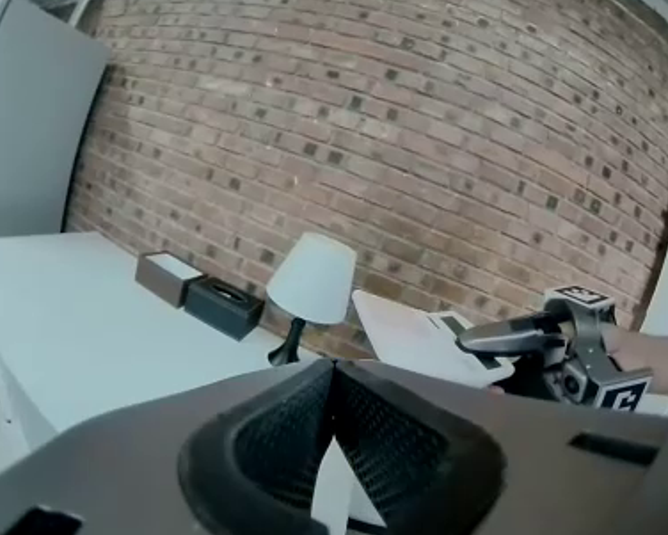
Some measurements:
Looking through the camera, point [498, 86] is about sixty-two centimetres away.
Looking through the camera, point [192, 381] is about fifty-five centimetres away.
Looking through the camera, point [150, 9] is about seventy-one centimetres away.
Looking through the camera, point [334, 169] is about seventy-four centimetres away.
Looking through the camera, point [230, 244] is about eighty-three centimetres away.
Looking through the camera, point [528, 114] is about sixty-two centimetres away.
